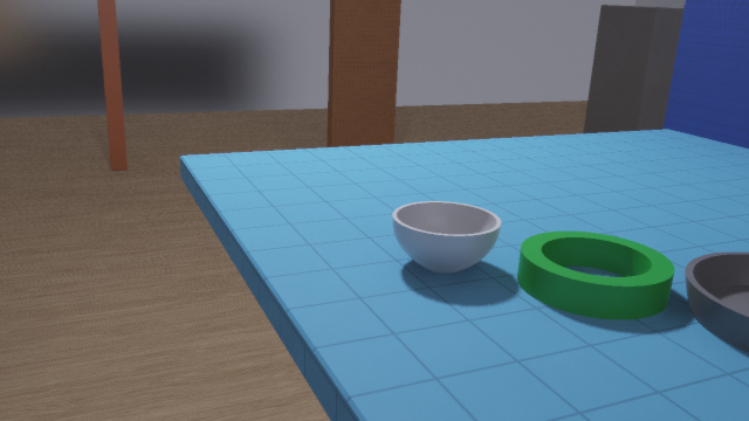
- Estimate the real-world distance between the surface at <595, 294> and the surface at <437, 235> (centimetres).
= 11
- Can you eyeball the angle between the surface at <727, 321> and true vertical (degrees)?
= 14
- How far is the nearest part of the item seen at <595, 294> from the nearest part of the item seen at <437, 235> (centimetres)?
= 2
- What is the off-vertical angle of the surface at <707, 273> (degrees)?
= 15
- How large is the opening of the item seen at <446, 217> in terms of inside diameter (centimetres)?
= 7
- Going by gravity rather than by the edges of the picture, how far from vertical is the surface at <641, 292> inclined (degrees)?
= 0
